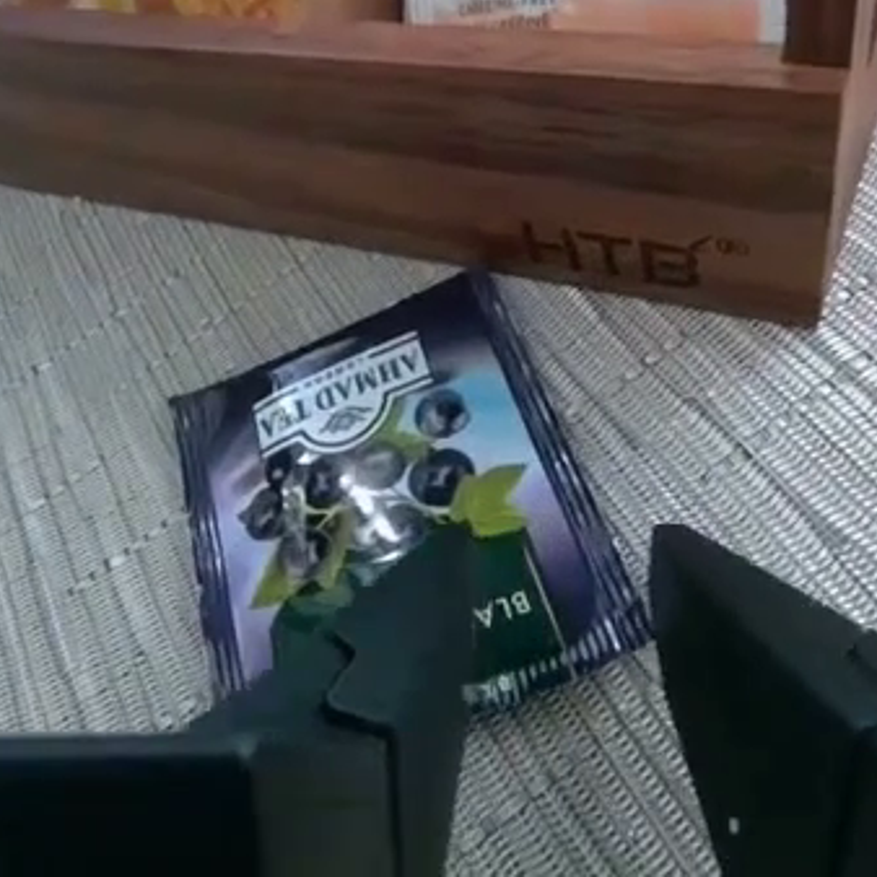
Prompt: Distance from the jaw tips to the dark sachet at pixel [403, 504] along the approach axis? Answer in a sentence.
Response: For the fingertips to be even with the dark sachet at pixel [403, 504], the arm must advance 2.7 cm.

Prompt: Verify: TCP axis passes within 5 cm of the dark sachet at pixel [403, 504]. Return a boolean.
Response: true

